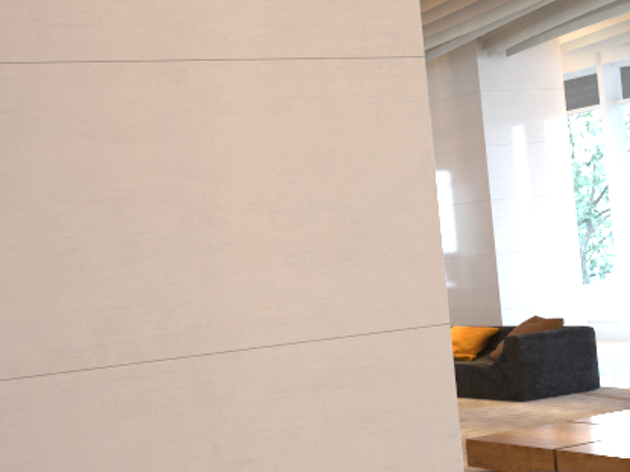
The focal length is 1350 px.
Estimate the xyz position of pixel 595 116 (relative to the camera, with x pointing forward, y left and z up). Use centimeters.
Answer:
(1779, -361, 155)

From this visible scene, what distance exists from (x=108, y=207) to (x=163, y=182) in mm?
135

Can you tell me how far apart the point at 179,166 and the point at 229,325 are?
356 millimetres

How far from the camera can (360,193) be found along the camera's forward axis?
3.06 metres

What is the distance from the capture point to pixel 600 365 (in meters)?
14.5

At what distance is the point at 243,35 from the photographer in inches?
115

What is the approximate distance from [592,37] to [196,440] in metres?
15.1

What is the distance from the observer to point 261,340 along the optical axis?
2903 mm

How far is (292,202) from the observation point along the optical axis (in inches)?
117

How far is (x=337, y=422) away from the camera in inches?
118

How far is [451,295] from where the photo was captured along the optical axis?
16.3 meters

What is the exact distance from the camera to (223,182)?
113 inches

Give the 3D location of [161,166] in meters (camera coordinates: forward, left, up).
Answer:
(2.80, 0.32, 0.15)

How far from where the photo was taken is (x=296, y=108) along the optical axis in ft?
9.79

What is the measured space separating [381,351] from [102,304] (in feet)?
2.26

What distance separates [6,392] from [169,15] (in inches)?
33.8

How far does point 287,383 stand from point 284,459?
164mm

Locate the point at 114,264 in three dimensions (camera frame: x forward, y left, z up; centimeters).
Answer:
(273, 41, -6)

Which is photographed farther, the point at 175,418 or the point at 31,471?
the point at 175,418
